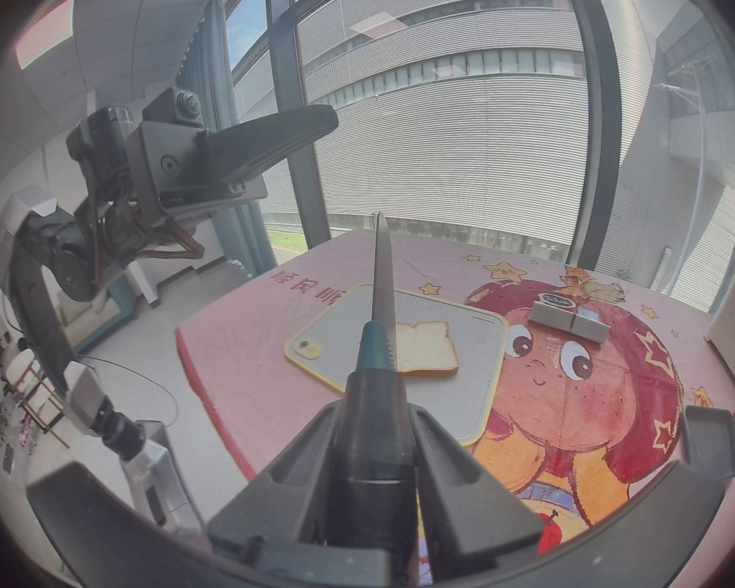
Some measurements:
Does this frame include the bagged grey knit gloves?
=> No
Which of the point at (226, 287) and the point at (293, 419) is the camera farther from?
=> The point at (226, 287)
Need depth of the bread from the camera.
=> 23.9cm
